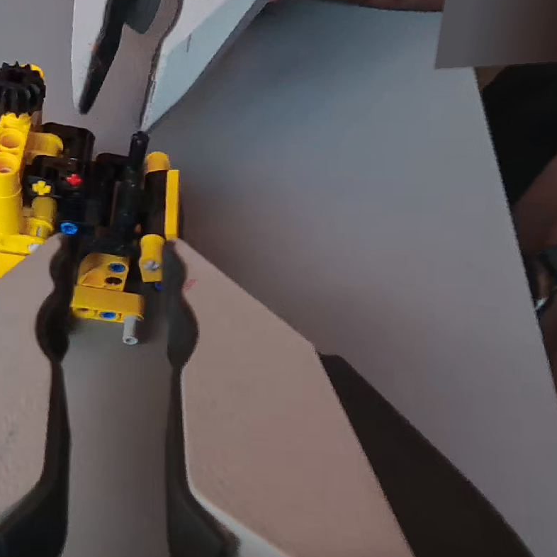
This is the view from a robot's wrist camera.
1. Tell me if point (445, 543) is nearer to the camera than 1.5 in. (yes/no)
no
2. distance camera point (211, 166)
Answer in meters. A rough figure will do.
0.23 m
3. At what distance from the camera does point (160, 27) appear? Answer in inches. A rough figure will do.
11 in
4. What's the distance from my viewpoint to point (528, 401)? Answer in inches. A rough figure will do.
9 in
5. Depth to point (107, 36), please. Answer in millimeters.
183 mm
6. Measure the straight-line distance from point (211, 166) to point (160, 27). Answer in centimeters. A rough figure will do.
9 cm
